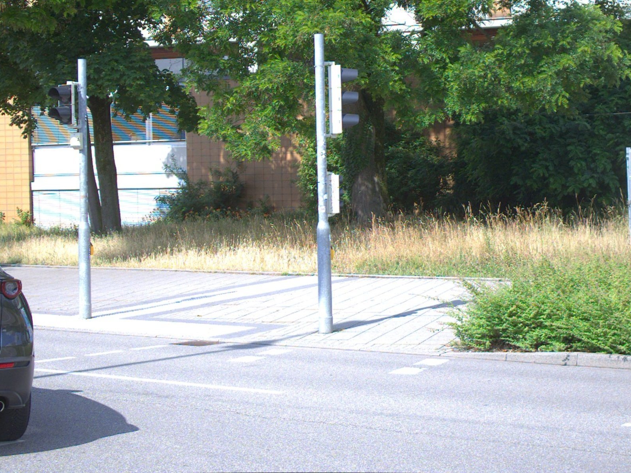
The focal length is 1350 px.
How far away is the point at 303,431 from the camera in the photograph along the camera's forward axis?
369 inches

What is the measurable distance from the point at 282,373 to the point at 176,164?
30278 millimetres

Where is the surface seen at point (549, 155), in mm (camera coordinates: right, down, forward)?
(5391, -1850, 31203)

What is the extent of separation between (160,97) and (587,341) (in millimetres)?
13557

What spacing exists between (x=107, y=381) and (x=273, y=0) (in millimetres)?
13647

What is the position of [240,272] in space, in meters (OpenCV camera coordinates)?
(-1.33, 0.63, 24.03)

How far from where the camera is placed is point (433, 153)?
3811cm

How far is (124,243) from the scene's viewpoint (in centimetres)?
2904

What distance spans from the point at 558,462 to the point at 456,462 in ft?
2.01

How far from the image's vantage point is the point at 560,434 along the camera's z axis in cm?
925

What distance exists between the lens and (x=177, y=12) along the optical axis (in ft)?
78.6

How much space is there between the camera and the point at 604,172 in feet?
98.2

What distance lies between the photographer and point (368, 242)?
27.0 m

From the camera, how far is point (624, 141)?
1181 inches

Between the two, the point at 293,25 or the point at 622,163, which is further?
the point at 622,163

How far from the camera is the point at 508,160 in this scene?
105 ft

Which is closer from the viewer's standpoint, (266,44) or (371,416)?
(371,416)

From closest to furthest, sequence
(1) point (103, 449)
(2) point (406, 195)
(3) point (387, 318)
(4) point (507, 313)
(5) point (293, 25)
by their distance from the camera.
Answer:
(1) point (103, 449), (4) point (507, 313), (3) point (387, 318), (5) point (293, 25), (2) point (406, 195)

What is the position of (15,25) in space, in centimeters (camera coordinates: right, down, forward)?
(-584, -408, 2624)

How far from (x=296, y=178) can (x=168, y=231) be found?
831 centimetres

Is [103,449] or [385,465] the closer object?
[385,465]

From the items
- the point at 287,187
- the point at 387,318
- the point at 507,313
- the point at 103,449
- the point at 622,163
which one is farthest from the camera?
the point at 287,187

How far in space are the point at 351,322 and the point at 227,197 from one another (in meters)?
24.4
